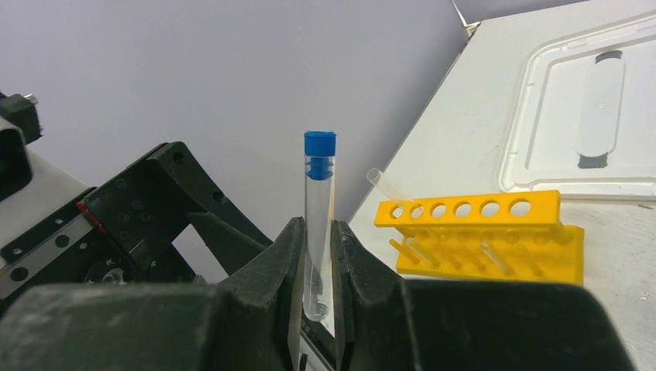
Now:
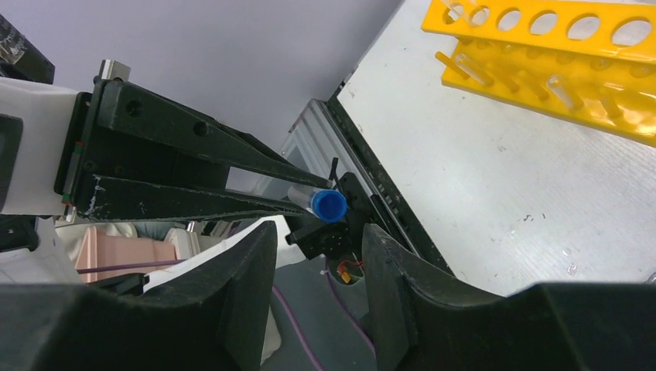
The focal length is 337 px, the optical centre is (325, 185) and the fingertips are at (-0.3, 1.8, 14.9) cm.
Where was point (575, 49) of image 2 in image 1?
[490, 221]
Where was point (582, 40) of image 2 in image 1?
[493, 217]
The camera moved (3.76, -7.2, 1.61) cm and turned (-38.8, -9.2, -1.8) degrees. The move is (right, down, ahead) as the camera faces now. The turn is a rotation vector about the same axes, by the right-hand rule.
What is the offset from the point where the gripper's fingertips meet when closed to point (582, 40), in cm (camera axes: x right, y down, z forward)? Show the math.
Same point in image 1: (493, 217)
Lens distortion: small
Without the rotation = (493, 217) rotated by (38.8, 9.2, 1.8) degrees = (615, -40)
Disparity in y = -40 - 40 = -80 px
Pixels from centre = -40 - 185 = -225 px
Depth = (focal length * move down - pixels from centre * move ahead) / disparity = (337 * (-7.2) - (-225) * 1.61) / (-80) = (-2426.4 - (-362.25)) / (-80) = -2064.15 / (-80) = 25.8 cm
Right of the camera ~ 20.0 cm
Down from the camera ~ -11.3 cm
From the fingertips = (right, down, depth) - fingertips = (20.0, -11.3, 25.8) - (-0.3, 1.8, 14.9) = (20.3, -13.1, 10.9) cm
Between the fingers? no
